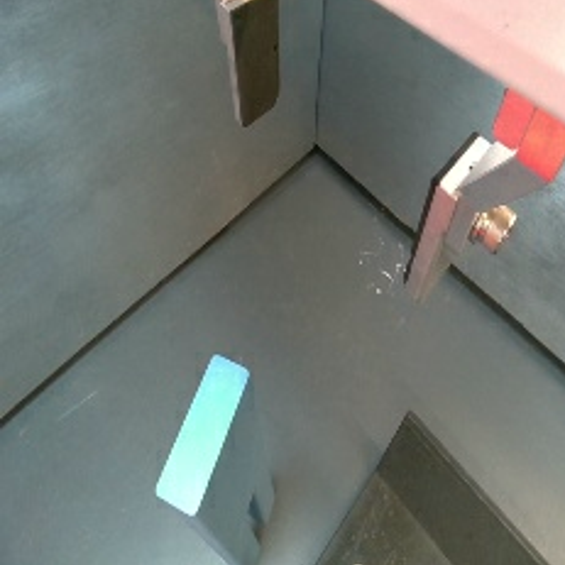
width of the pale blue strip?
about 1.5 centimetres
